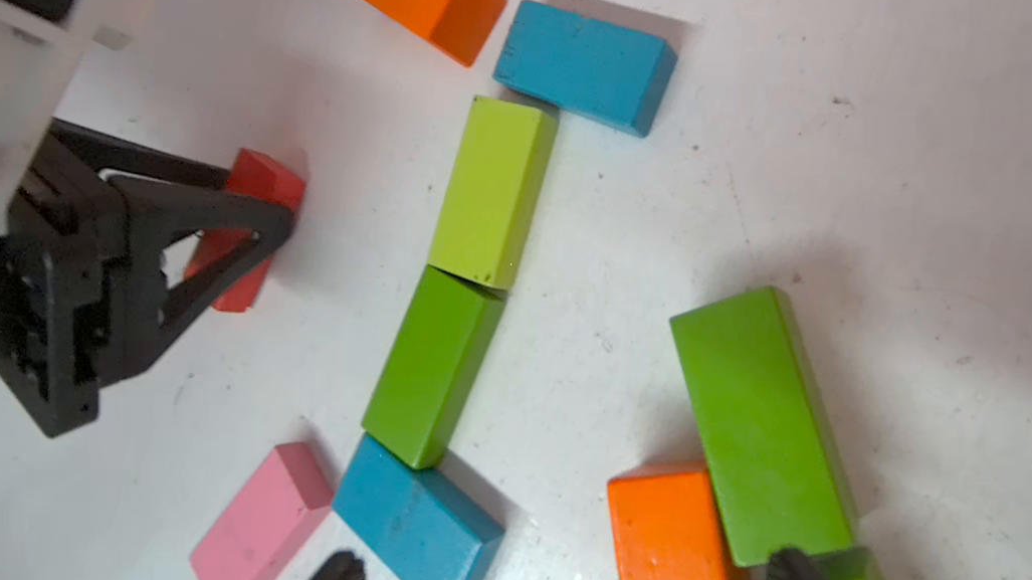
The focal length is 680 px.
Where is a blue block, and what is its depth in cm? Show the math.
Location: (595, 67)
Opposite edges: (570, 109), (601, 21)
Apparent size = √((601 − 570)² + (109 − 21)²) = 93 px
True size ≈ 3.0 cm
Depth = focal length × true size ÷ apparent size = 680 × 3.0 ÷ 93 = 21.9 cm
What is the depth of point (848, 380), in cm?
19.1
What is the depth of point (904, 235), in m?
0.191
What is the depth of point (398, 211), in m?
0.272
